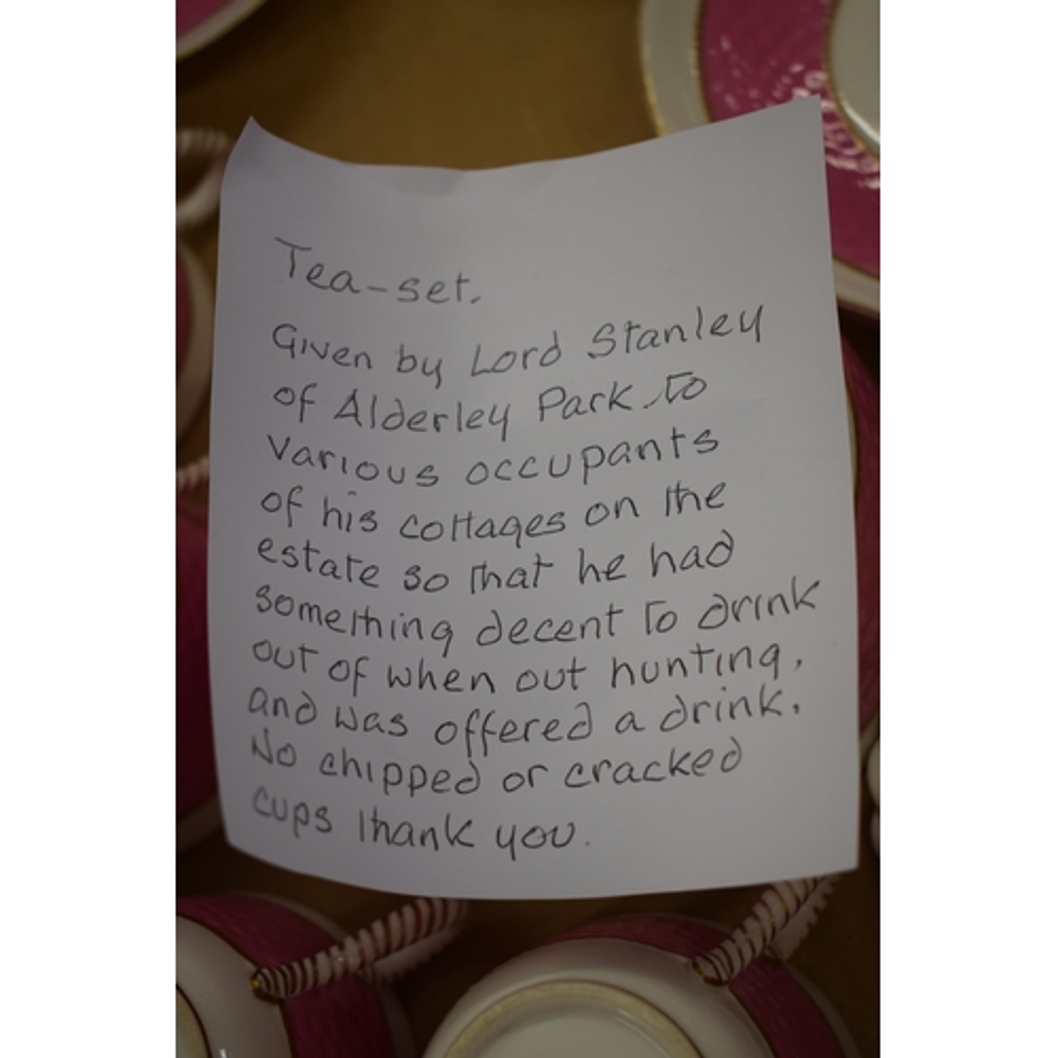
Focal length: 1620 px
Query: Distance between the handwritten note at pixel (534, 519) and the cup handle at pixel (369, 951) please
In millimeters, please. Digits only.
Result: 109
Query: How long do you think the cup handle at pixel (369, 951) is? In millimeters, please. Digits only.
Result: 54
Query: In the real world, how wide is the handwritten note at pixel (534, 519)? In millimeters, please. Digits only.
Result: 144
